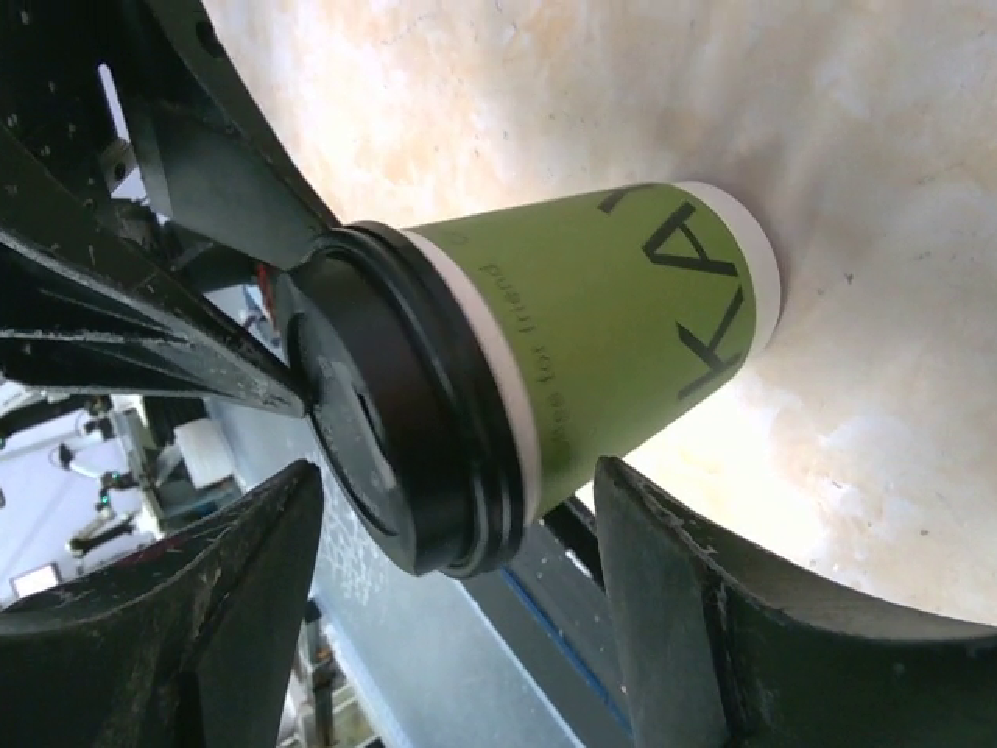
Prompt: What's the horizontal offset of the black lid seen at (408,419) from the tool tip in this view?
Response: 9 mm to the left

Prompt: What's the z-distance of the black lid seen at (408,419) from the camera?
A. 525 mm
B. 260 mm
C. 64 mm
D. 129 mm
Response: D

